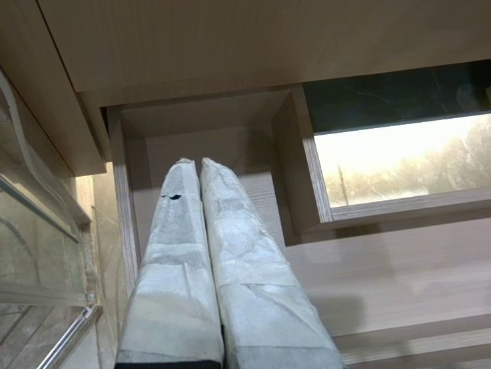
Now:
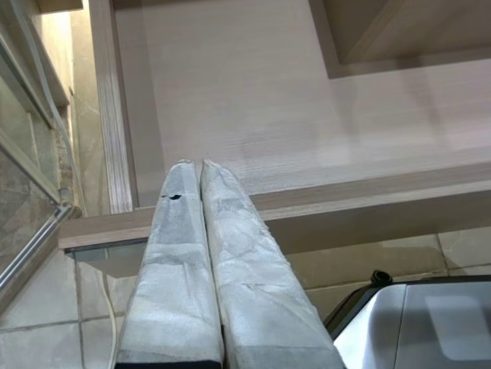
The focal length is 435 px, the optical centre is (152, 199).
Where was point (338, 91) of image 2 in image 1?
[292, 255]
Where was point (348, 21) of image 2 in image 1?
[300, 213]
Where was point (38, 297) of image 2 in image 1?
out of view
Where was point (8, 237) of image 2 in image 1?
[46, 330]
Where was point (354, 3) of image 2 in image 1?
[303, 207]
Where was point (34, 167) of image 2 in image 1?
[73, 293]
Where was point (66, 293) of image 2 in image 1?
out of view
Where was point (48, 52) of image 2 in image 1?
[82, 200]
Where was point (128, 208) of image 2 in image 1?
out of view
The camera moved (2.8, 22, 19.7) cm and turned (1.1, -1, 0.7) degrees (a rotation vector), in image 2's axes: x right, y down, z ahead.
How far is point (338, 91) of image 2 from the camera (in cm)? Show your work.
In image 1: (292, 255)
Lens distortion: small
Without the rotation = (292, 255) rotated by (-1.1, 1, -0.7) degrees = (302, 262)
Shift in y = 262 - 91 = 171 px
Pixels from centre = 262 - 199 = 63 px
Depth = (focal length × move down - pixels from centre × move ahead) / shift = (435 × 22 - 63 × 19.7) / 171 = (9570 - 1241.1) / 171 = 8328.9 / 171 = 48.7 cm
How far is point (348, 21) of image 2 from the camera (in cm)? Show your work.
In image 1: (300, 213)
Lens distortion: small
Without the rotation = (300, 213) rotated by (-1.1, 1, -0.7) degrees = (309, 220)
Shift in y = 220 - 21 = 199 px
Pixels from centre = 220 - 199 = 21 px
Depth = (focal length × move down - pixels from centre × move ahead) / shift = (435 × 22 - 21 × 19.7) / 199 = (9570 - 413.7) / 199 = 9156.3 / 199 = 46.0 cm
